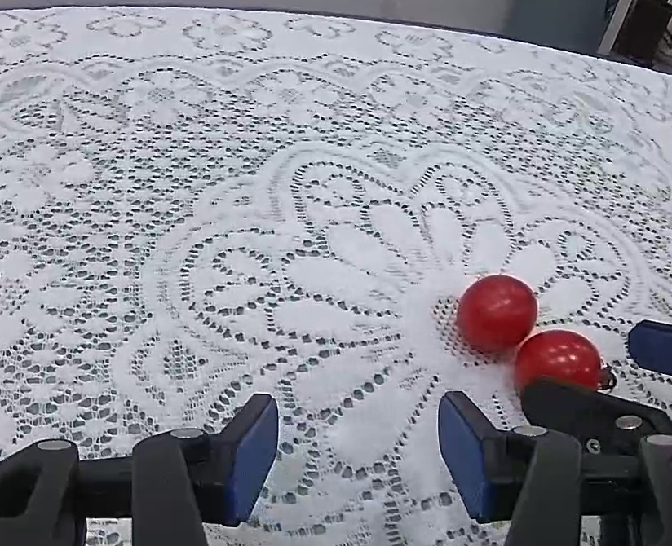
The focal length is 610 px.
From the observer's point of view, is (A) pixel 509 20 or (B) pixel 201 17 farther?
(A) pixel 509 20

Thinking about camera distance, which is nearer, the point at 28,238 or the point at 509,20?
the point at 28,238

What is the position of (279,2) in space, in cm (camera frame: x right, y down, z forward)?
(-14.5, -67.1, 140.8)

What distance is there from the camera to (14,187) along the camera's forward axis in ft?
0.813

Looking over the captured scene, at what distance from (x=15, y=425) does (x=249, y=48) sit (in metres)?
0.287

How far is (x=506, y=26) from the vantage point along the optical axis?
1.523 metres

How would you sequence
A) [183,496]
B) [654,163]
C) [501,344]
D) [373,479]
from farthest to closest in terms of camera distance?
[654,163], [501,344], [373,479], [183,496]

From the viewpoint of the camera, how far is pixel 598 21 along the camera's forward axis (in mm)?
1331

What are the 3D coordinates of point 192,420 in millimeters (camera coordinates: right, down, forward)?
(-47, 48, 190)

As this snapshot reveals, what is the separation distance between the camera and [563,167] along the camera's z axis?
34.4cm

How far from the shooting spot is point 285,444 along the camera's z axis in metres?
0.190

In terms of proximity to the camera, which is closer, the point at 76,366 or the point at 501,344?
the point at 76,366

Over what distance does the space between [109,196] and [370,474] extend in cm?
16.4

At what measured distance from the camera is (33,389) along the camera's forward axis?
0.602ft

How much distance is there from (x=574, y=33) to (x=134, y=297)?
1455mm

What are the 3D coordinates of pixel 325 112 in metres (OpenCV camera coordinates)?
(-0.006, -0.090, 0.335)

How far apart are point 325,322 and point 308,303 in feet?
0.035

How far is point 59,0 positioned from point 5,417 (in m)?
1.409

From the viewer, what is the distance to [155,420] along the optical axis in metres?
0.187

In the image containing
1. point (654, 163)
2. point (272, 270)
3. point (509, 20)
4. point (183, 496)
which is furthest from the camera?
point (509, 20)

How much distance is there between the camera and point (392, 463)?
192mm

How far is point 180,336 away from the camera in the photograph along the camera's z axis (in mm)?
211

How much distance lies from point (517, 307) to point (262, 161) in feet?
0.470
